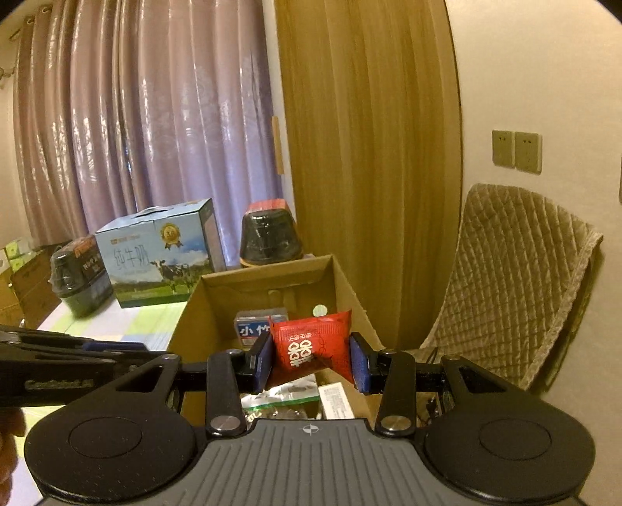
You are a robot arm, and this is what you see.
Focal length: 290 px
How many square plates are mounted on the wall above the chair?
There are two square plates on the wall.
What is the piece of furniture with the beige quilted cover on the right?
A chair
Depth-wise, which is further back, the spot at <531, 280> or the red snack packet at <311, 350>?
the spot at <531, 280>
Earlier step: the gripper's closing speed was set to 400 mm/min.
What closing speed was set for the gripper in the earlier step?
400 mm/min
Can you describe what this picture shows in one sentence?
A two-jawed gripper holds a small red packet over an open cardboard box on a table, with other packages, a curtain, a wooden panel and a quilted chair behind.
